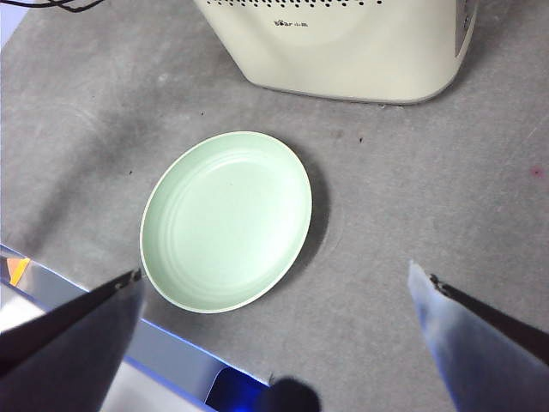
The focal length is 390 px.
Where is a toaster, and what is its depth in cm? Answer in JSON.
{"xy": [395, 51], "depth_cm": 32.0}
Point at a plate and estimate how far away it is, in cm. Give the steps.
Position in the image: (226, 221)
Edge pixels: (165, 297), (286, 146)
Size in the image = √((286 − 165)² + (297 − 146)²) = 193 px
Real size ≈ 19.5 cm
Distance from the camera = focal length × real size ÷ size in the image = 390 × 19.5 ÷ 193 = 39.4 cm
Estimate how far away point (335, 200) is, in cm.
38.6
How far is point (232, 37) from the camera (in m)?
0.385
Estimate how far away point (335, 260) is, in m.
0.364
